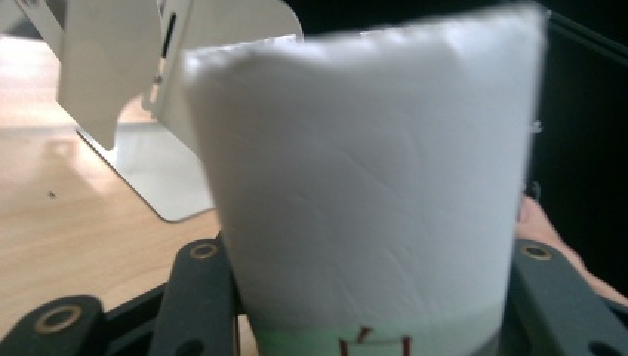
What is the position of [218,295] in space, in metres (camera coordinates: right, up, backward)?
(-0.019, -0.023, -0.064)

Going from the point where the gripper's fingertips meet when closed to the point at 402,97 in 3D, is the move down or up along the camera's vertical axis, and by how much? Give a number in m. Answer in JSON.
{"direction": "up", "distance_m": 0.020}

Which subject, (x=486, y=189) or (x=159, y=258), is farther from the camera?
(x=159, y=258)

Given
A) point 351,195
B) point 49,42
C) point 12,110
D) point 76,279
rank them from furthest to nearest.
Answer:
1. point 12,110
2. point 49,42
3. point 76,279
4. point 351,195

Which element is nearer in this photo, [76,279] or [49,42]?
[76,279]

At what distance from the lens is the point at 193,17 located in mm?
299

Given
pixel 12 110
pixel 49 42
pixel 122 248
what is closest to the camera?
pixel 122 248

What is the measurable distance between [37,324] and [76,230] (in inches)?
7.23

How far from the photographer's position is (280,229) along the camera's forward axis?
0.058 m

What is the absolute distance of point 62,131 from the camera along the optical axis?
0.272 m

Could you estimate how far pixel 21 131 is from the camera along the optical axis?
25.1 centimetres

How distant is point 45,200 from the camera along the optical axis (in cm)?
21.3

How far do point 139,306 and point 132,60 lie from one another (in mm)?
197

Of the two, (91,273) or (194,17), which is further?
(194,17)

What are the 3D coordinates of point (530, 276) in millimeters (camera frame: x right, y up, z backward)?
(45, -20, -66)

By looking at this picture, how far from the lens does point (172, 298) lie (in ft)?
0.206

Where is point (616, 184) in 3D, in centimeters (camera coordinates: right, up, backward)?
(77.7, -1.6, -82.0)

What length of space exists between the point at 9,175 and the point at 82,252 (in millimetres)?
79

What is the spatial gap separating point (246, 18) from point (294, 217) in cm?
26.5

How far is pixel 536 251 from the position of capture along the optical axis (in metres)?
0.075

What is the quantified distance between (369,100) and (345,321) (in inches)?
1.69

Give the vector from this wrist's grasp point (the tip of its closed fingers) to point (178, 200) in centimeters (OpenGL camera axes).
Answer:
(-12.4, -1.2, -15.8)

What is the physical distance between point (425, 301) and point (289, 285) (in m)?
0.026

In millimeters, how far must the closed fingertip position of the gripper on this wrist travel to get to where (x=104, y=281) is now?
166

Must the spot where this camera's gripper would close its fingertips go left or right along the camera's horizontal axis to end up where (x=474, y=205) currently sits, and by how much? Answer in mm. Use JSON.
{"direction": "right", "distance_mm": 18}

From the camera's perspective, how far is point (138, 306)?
6.9 centimetres

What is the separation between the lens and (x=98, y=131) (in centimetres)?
24.7
